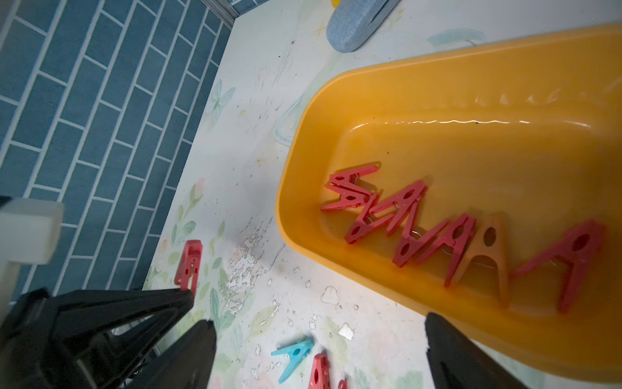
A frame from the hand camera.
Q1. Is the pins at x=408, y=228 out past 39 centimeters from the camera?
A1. no

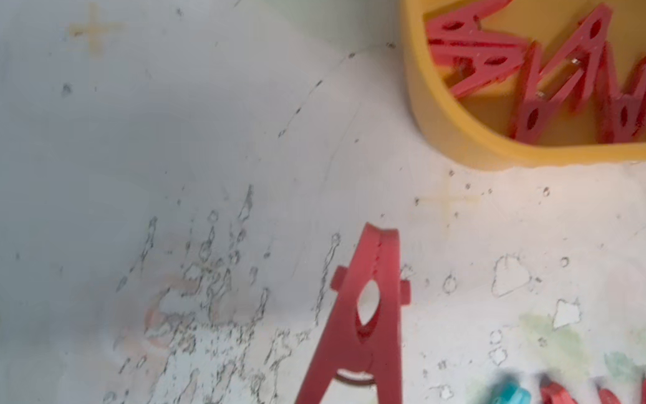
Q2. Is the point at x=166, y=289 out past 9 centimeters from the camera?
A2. yes

